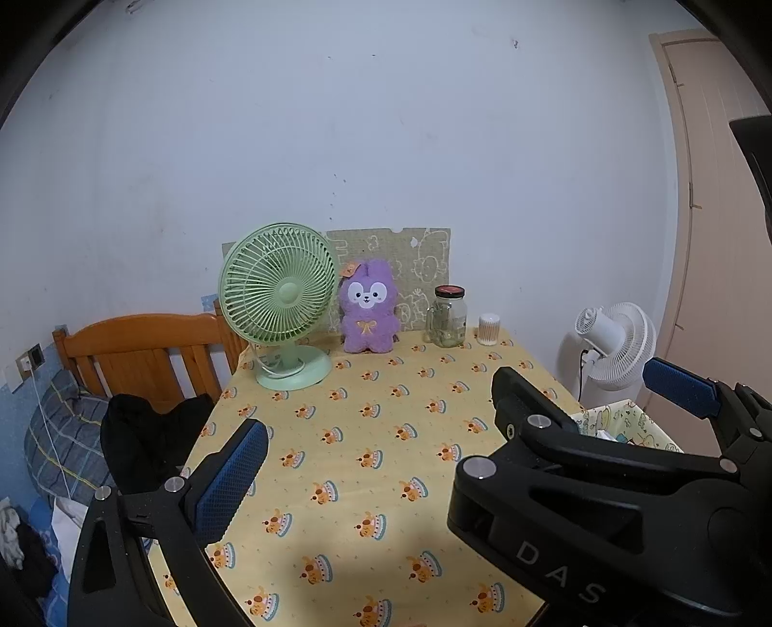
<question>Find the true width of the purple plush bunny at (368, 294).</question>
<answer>roughly 12.5 centimeters</answer>
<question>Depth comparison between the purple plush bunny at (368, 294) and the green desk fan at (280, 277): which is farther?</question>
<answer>the purple plush bunny</answer>
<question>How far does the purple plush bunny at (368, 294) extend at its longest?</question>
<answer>roughly 21.7 centimeters</answer>
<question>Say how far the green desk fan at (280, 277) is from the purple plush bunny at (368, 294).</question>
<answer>roughly 26.8 centimeters</answer>
